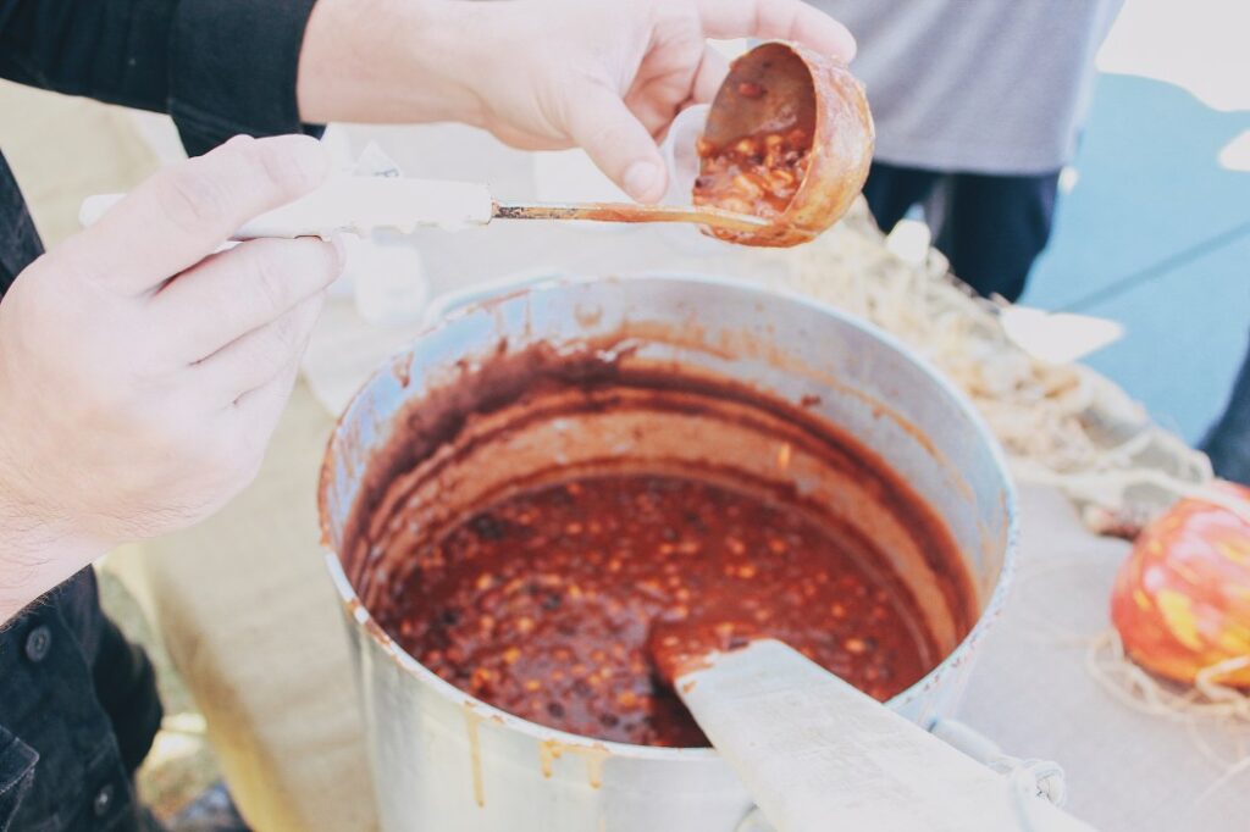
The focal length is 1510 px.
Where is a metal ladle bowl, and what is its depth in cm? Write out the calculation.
Position in the image: (805, 109)
Edges: (770, 42), (825, 228)
Apparent size = √((825 - 770)² + (228 - 42)²) = 194 px
Physical size ≈ 8.7 cm
Distance from the camera = focal length × physical size / apparent size = 1510 × 8.7 / 194 = 67.7 cm
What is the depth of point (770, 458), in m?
0.827
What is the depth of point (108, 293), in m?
0.477
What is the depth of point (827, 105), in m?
0.655
